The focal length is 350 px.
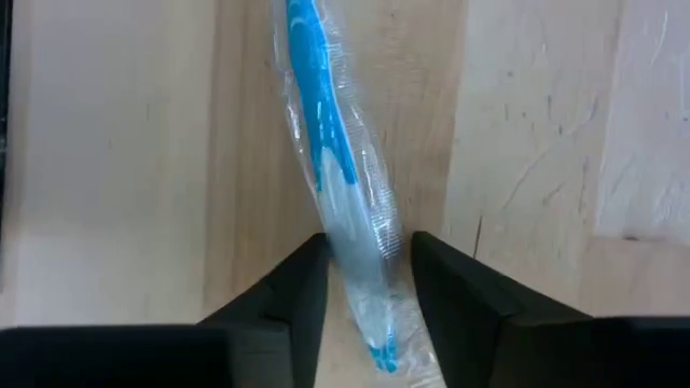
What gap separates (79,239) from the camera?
0.328ft

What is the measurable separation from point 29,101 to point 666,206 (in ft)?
0.58

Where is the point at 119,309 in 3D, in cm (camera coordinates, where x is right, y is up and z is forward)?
(-6.6, -3.5, 10.2)

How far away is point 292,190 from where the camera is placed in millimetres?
95

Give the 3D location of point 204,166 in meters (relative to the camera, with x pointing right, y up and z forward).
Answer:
(-0.038, 0.007, 0.096)

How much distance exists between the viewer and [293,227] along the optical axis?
9.7 centimetres

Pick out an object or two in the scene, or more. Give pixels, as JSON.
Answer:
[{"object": "clear wrapper", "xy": [325, 141]}]

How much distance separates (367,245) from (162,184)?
0.194 ft

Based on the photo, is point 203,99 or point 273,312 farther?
point 203,99

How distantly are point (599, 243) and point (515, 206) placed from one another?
2.6cm

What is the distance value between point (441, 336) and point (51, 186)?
0.373 feet

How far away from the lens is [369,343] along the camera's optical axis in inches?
3.90

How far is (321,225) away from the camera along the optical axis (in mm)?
97

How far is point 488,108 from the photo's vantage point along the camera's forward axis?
9.2cm

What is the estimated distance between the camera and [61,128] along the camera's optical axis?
0.10 meters

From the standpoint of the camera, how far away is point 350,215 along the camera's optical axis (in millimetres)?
93
